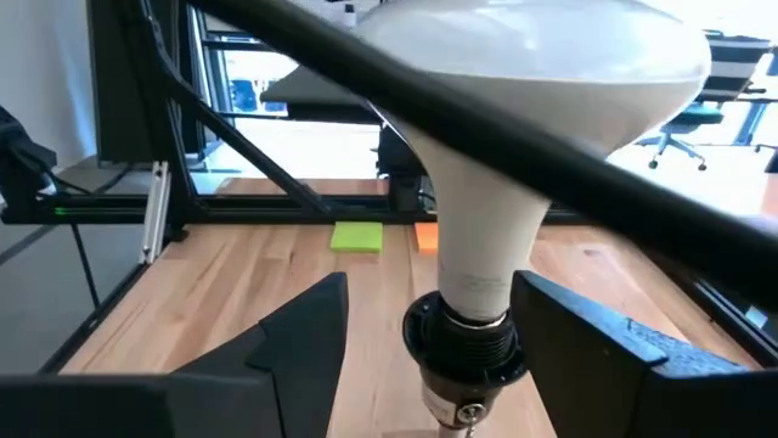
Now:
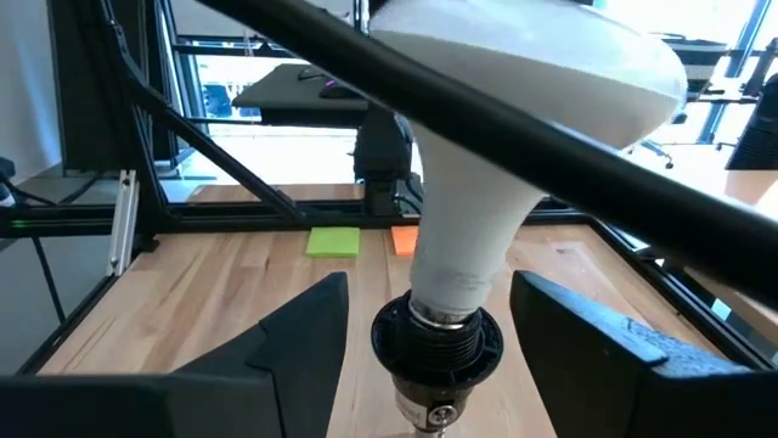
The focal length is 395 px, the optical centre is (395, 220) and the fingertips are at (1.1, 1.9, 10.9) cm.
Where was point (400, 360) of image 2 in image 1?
[431, 356]
